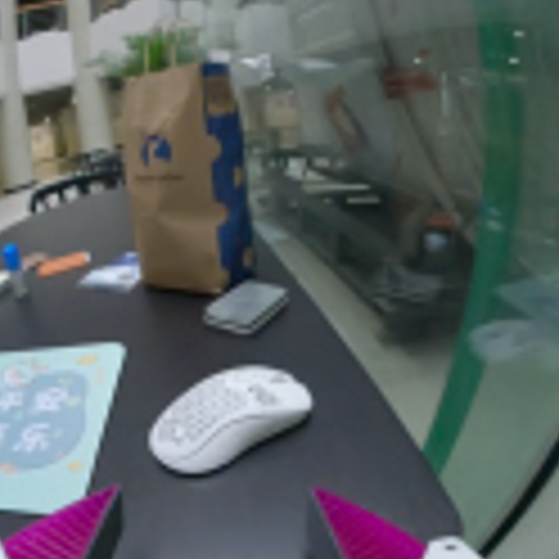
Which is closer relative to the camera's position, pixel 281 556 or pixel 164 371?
pixel 281 556

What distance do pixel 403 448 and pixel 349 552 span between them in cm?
13.1

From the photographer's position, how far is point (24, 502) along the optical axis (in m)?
0.16

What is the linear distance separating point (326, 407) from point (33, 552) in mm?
204

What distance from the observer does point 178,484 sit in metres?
0.19

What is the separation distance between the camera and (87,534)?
0.318 ft

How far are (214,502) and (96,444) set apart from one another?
0.298 ft

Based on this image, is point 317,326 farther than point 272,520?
Yes

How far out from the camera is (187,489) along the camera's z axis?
0.618 ft

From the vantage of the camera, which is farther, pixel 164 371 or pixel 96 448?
pixel 164 371

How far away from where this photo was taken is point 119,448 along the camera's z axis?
0.703ft

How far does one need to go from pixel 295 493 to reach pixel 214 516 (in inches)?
1.78

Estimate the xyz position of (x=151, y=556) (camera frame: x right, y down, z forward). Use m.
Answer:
(-0.058, 0.131, 0.147)

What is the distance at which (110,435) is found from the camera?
0.23 m

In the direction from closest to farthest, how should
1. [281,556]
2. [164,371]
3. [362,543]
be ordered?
[362,543], [281,556], [164,371]

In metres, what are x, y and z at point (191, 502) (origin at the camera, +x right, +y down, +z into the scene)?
(-0.044, 0.117, 0.180)

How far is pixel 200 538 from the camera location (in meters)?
0.16

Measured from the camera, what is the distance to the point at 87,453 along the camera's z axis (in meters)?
0.21

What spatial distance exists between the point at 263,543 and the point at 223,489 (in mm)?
41

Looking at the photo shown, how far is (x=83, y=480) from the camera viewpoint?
186 mm

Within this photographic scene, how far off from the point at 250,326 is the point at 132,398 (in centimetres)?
12.3

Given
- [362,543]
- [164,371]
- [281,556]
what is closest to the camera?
[362,543]

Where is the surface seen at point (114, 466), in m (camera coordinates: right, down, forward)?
(-0.096, 0.110, 0.200)
